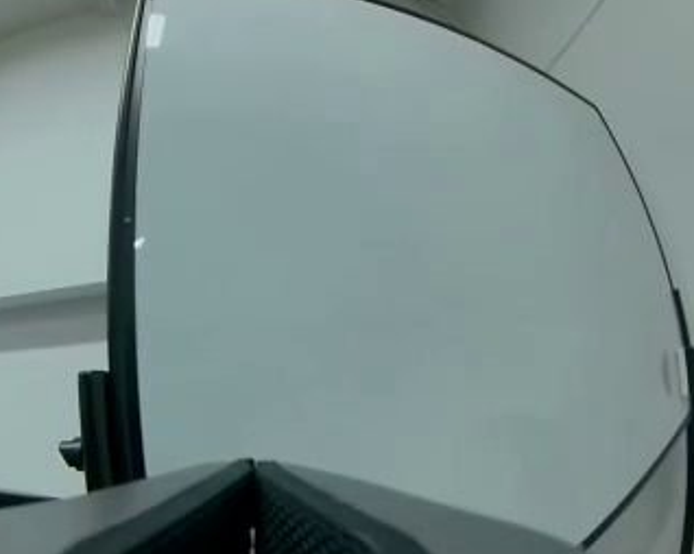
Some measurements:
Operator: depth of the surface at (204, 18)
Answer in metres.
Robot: 0.328
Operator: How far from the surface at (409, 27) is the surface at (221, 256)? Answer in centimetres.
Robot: 56.7
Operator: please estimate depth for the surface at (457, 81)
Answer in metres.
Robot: 0.524
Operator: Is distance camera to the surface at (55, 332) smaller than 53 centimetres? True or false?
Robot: False
